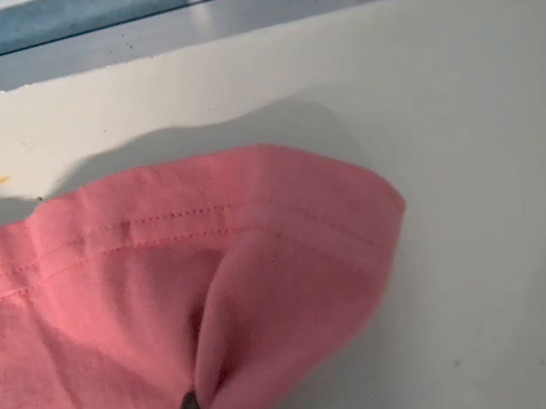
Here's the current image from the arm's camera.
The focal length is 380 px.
Which one is more distant from the lens: point (365, 23) or point (49, 289)?
Point (365, 23).
So how far away from us is point (476, 165) in this picture? Give it in centimetres.
11.2 centimeters.
Distance of point (481, 78) from the lens? Give it in centimetres.
11.6 centimeters.
does point (280, 123) exceed 20 centimeters in distance from the camera
Return a boolean.
False
Estimate the distance from the camera to point (366, 52). Give it in centimetres.
12.1 centimeters.
the depth at point (412, 80)? Give it in centimetres.
11.8 centimeters.
Estimate the distance that separates point (366, 52) and point (412, 80). Give it in centimetres.
1.5 centimeters.
